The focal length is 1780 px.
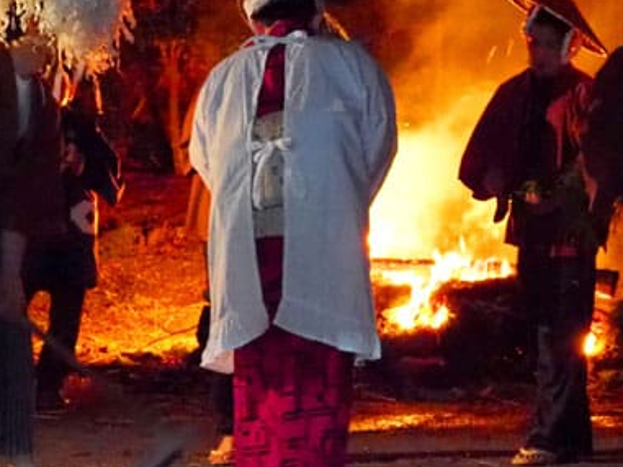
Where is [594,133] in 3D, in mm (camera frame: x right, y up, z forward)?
(825, 293, 5157)

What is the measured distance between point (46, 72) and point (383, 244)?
7.76 metres

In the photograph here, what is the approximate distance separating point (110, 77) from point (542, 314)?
12.4 m

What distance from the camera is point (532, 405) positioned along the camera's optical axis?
9.29 m

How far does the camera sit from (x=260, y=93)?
529 centimetres

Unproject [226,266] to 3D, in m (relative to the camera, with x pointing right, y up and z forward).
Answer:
(-0.25, -0.10, 5.28)

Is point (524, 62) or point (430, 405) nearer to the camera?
point (430, 405)

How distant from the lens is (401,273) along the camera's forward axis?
1119cm

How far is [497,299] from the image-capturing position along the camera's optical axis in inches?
383

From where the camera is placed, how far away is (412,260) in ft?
39.0

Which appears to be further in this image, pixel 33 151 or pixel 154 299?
pixel 154 299

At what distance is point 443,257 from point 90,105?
8.92 feet

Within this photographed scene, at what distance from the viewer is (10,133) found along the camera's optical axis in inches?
229

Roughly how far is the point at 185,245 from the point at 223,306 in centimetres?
919

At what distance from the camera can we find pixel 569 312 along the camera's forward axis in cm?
699

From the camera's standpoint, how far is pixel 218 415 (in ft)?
23.9

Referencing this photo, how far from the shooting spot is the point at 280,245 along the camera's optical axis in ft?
17.3

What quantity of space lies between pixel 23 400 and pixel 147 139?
16.6 metres

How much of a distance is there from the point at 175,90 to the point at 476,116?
601cm

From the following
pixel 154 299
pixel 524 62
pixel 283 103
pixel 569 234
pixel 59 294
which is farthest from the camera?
pixel 524 62

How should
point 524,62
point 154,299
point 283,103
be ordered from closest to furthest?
point 283,103
point 154,299
point 524,62

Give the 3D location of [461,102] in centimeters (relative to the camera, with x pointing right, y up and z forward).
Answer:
(128, 112, 1512)

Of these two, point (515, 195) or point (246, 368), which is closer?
point (246, 368)
